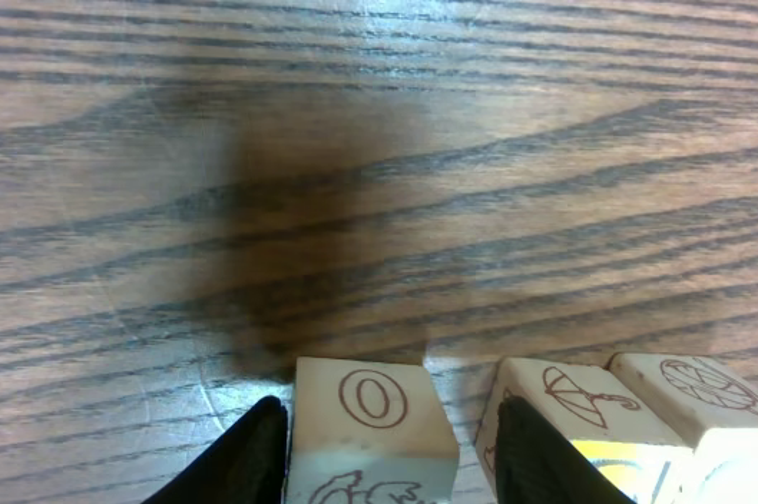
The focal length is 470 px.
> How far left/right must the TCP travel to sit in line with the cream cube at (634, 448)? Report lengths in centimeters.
Right: 4.9 centimeters
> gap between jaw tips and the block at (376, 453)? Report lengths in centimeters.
1.6 centimeters
